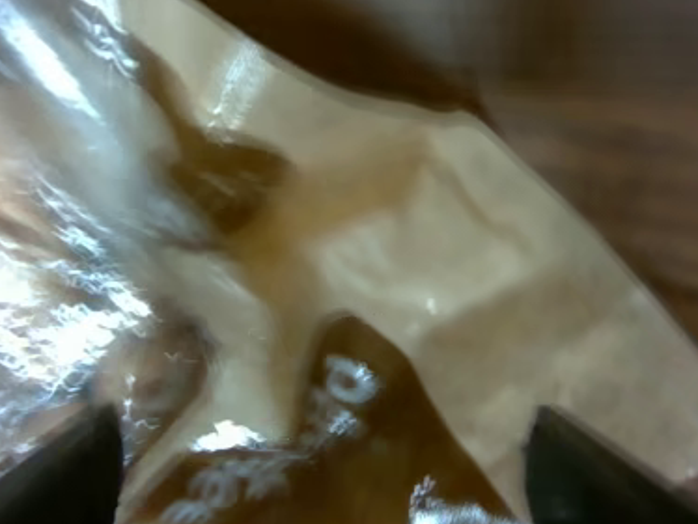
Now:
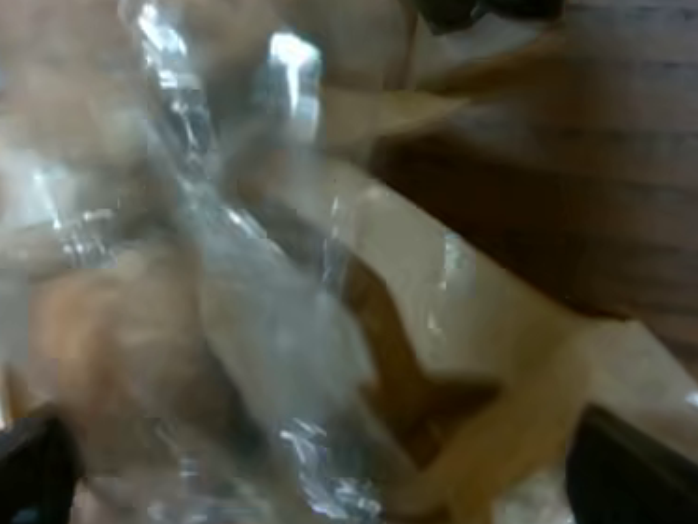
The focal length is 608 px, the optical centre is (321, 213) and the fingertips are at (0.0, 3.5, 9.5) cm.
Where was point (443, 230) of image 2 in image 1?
[239, 34]
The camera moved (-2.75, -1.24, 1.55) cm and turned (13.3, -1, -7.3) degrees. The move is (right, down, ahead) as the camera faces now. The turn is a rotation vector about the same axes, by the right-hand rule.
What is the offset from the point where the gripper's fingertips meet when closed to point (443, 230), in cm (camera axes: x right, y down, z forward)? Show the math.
In image 1: (239, 34)
Lens distortion: small
With the camera's turn undone = (239, 34) rotated by (-13.3, 1, 7.3) degrees = (267, 172)
Shift in x = 267 − 443 = -176 px
Pixels from centre = 267 − 321 = -54 px
Depth = (focal length × move right − pixels from centre × move ahead) / shift = (608 × (-2.75) − (-54) × 1.55) / (-176) = (-1672 − (-83.7)) / (-176) = -1588.3 / (-176) = 9.0 cm
Right of the camera = (x − centre x) × depth / focal length = (443 − 321) × 9.0 / 608 = 1.8 cm
Down from the camera = (y − centre y) × depth / focal length = (230 − 213) × 9.0 / 608 = 0.3 cm
Offset = (right, down, depth) − fingertips = (1.8, 0.3, 9.0) − (0.0, 3.5, 9.5) = (1.8, -3.2, -0.5) cm
Is that point where the fingertips would close? no
